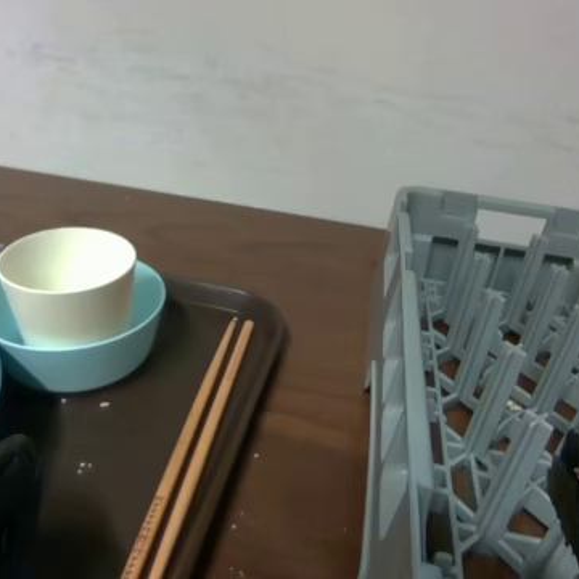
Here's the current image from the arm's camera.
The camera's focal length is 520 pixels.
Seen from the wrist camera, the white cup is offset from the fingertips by 5.5 in to the left.
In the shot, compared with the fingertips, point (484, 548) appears lower.
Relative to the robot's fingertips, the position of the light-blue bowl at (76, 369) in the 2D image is higher.
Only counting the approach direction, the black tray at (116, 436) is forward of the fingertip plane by 6.6 in.
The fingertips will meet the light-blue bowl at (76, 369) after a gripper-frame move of 4.9 in to the left, 3.9 in down and 7.2 in forward.
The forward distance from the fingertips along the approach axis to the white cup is 9.2 in.
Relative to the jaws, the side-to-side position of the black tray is 4.0 in to the left.
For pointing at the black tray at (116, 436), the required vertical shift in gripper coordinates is down.
